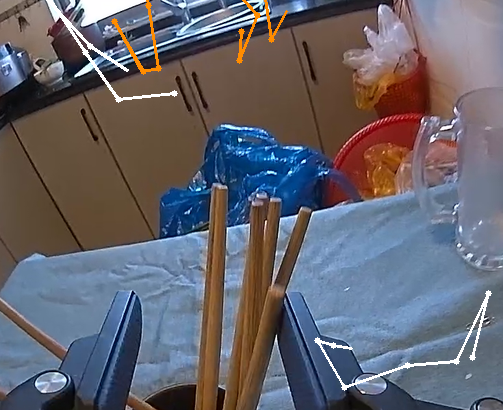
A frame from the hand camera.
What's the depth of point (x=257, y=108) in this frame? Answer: roughly 136 centimeters
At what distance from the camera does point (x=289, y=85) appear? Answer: roughly 131 centimeters
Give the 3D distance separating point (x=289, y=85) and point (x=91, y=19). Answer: roughly 103 centimeters
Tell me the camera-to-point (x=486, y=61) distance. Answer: roughly 67 centimeters
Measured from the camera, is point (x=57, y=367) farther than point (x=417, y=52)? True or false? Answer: false
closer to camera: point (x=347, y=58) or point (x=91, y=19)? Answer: point (x=347, y=58)
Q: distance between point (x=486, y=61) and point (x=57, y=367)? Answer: roughly 83 centimeters
